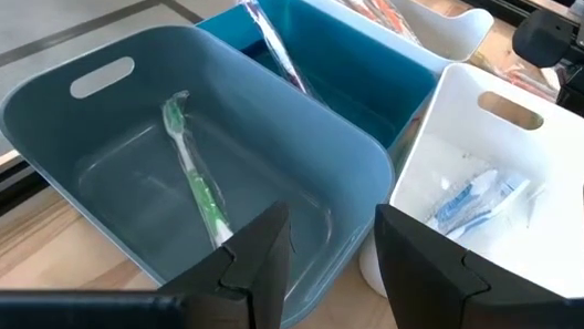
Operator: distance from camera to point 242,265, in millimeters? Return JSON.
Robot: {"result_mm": 68}
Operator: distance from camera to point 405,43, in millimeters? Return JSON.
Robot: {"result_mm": 309}
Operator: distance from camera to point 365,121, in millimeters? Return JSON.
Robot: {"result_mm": 356}
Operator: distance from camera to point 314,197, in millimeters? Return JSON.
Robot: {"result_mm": 279}
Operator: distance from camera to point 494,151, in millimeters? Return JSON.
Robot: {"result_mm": 344}
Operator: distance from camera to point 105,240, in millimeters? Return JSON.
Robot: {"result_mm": 237}
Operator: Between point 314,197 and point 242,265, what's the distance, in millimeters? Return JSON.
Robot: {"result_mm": 213}
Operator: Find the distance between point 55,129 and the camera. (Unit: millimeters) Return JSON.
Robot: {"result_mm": 227}
